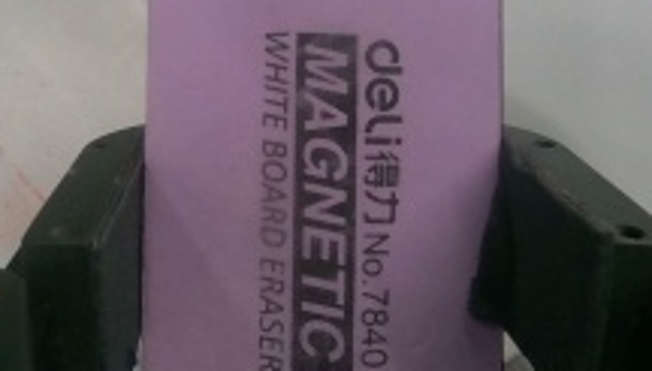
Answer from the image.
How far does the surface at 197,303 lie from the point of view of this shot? I'd estimate 84 mm.
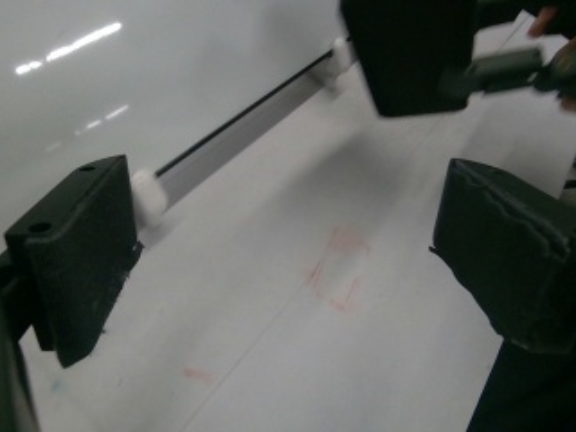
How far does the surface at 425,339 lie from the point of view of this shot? I'd estimate 219 mm.
